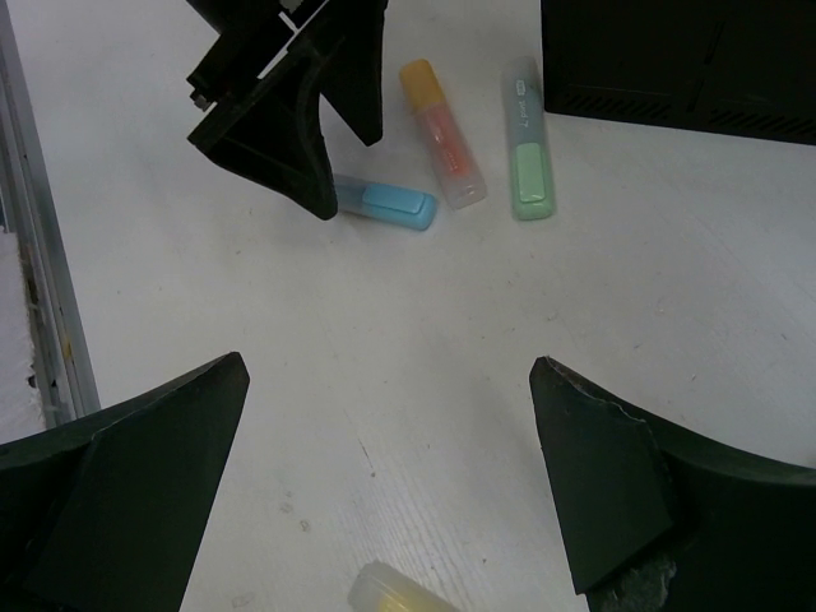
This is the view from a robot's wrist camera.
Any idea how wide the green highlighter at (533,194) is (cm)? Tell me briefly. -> Side to side, the width of the green highlighter at (533,194) is about 2.2cm.
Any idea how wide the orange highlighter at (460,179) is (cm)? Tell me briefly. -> Side to side, the width of the orange highlighter at (460,179) is about 2.3cm.
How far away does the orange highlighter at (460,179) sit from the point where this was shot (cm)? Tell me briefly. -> Measured from the camera, the orange highlighter at (460,179) is 31.3cm away.
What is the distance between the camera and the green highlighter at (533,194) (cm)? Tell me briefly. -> The green highlighter at (533,194) lies at roughly 29.2cm from the camera.
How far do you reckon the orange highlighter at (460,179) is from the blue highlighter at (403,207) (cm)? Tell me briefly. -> The distance from the orange highlighter at (460,179) to the blue highlighter at (403,207) is 4.0cm.
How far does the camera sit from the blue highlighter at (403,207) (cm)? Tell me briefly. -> The distance from the camera to the blue highlighter at (403,207) is 31.2cm.
